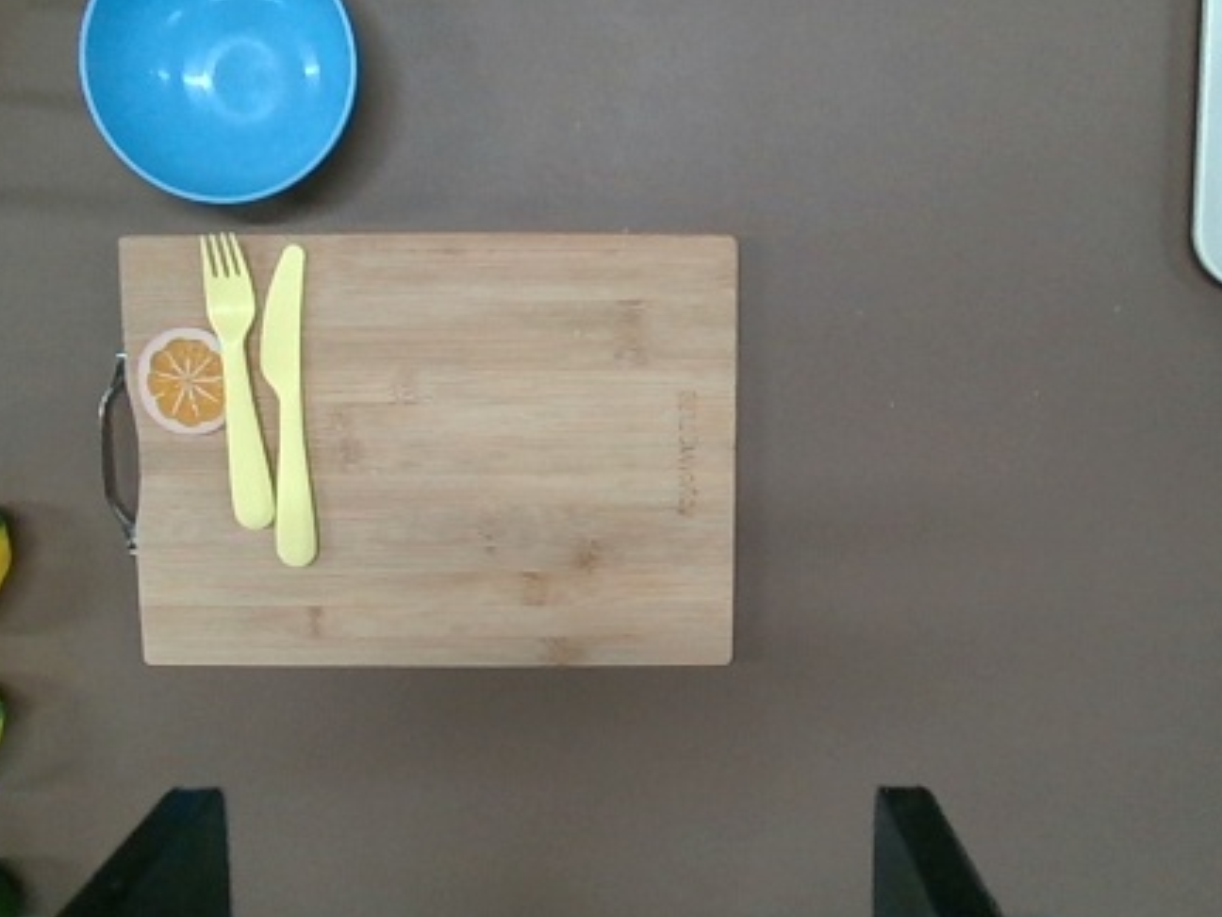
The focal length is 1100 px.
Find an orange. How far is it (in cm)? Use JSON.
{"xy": [182, 369], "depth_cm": 58.2}
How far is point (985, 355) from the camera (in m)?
0.603
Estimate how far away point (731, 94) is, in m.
0.583
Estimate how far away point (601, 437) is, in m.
0.594
